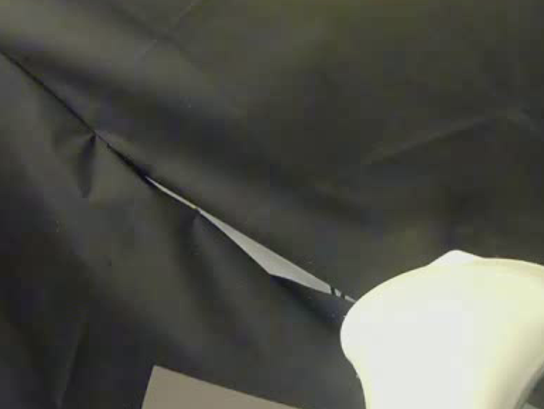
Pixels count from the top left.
<question>Tell me how much more distant the point at <307, 313> is than the point at <79, 37>.
[A] 36 cm
[B] 23 cm
[C] 15 cm
[D] 56 cm</question>
<answer>A</answer>
<question>In terms of depth, which comes first from the camera: the point at <75, 149> or the point at <312, 40>?
[A] the point at <75, 149>
[B] the point at <312, 40></question>
<answer>B</answer>
<question>What's the depth to the point at <130, 214>?
[A] 75 cm
[B] 48 cm
[C] 31 cm</question>
<answer>A</answer>
<question>The point at <303, 304> — depth?
[A] 44 cm
[B] 395 cm
[C] 190 cm
[D] 91 cm</question>
<answer>D</answer>
<question>What's the camera depth reading for the point at <297, 317>?
[A] 90 cm
[B] 61 cm</question>
<answer>A</answer>
<question>Between the point at <312, 40> and the point at <75, 149>, how far is it?
[A] 42 cm
[B] 68 cm
[C] 25 cm</question>
<answer>A</answer>
